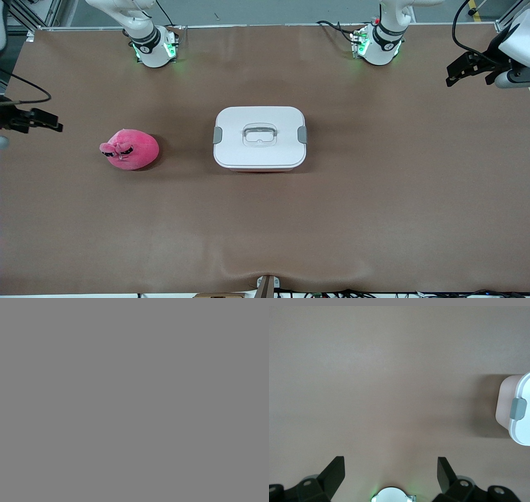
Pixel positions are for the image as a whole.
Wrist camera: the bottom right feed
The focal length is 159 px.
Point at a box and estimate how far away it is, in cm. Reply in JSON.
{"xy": [518, 408], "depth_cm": 46.4}
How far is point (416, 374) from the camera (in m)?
0.61
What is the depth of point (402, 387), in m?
0.62
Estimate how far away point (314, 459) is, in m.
0.70
